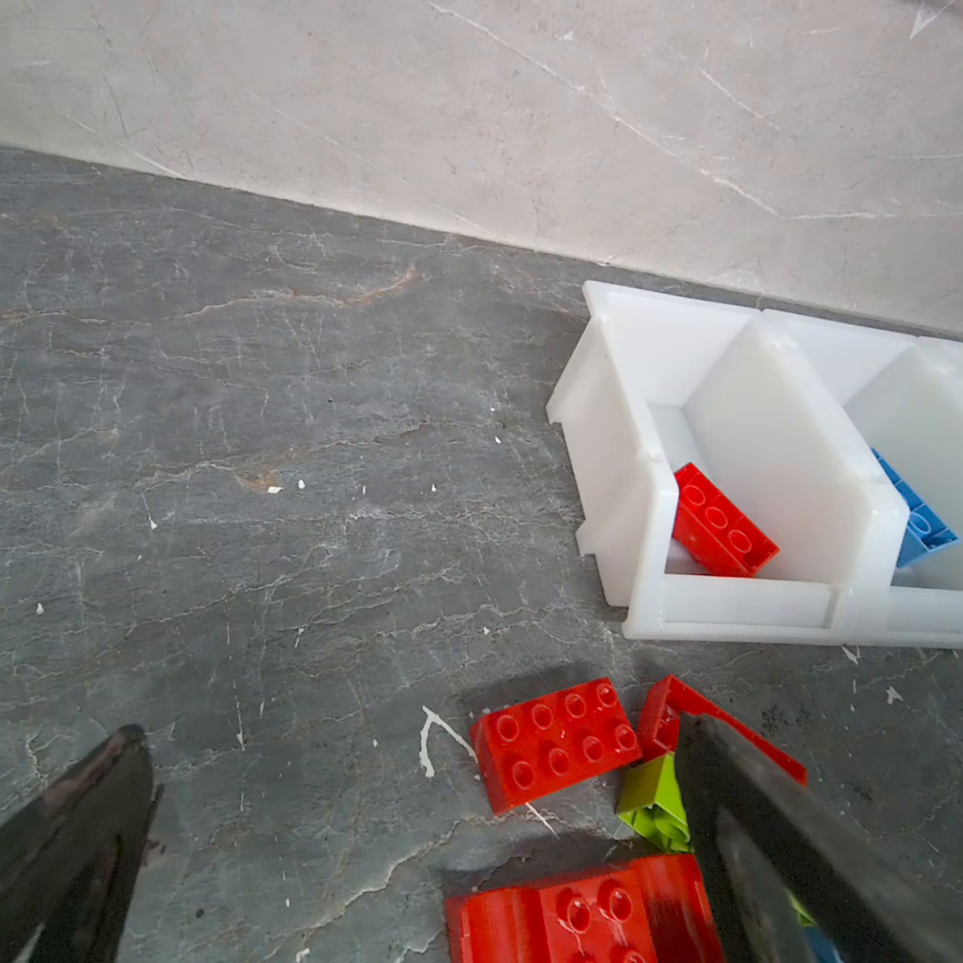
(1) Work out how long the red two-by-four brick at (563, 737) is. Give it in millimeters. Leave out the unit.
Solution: 66
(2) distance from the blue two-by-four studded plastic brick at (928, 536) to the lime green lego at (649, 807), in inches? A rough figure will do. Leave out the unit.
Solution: 9
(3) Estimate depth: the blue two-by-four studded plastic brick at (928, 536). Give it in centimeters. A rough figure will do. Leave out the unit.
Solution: 30
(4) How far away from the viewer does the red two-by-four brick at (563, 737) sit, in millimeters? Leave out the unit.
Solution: 220
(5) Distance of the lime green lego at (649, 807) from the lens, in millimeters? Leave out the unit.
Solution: 215
